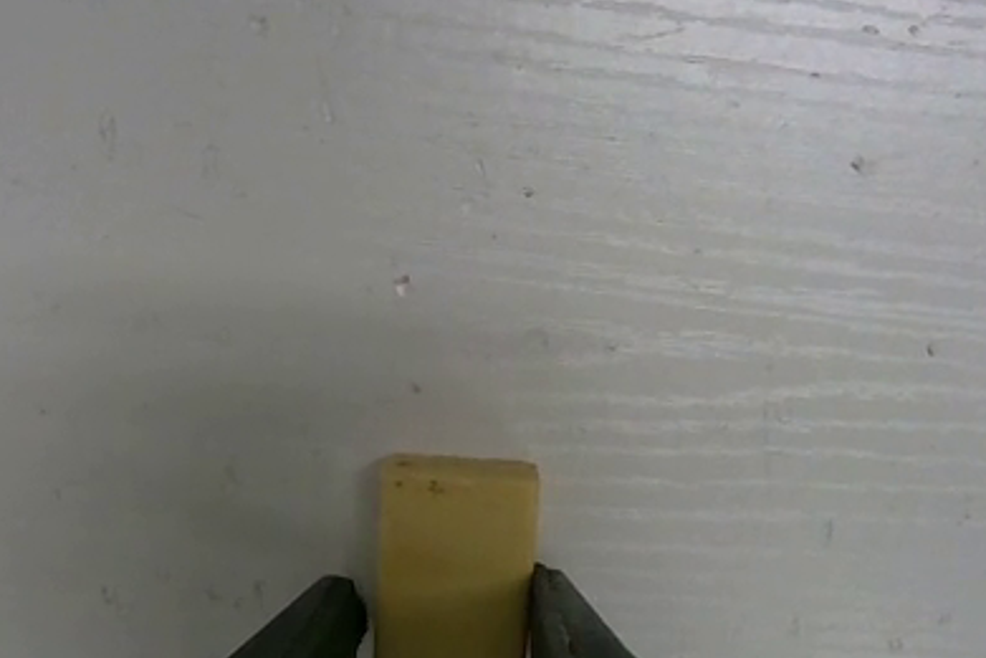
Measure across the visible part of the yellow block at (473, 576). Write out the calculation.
Actual span ≈ 2.1 cm
Edge pixels: (379, 571), (528, 579)
Apparent span = sqrt((528 - 379)^2 + (579 - 571)^2) = 149 px
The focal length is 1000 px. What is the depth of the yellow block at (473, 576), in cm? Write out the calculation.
Distance = focal length * actual span / apparent span = 1000 * 2.1 / 149 = 14.1 cm
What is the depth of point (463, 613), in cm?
14.0
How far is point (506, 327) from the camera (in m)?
0.14
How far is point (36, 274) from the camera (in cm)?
14.0
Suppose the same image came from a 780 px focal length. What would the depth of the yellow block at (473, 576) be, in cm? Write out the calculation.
Distance = focal length * actual span / apparent span = 780 * 2.1 / 149 = 11.0 cm
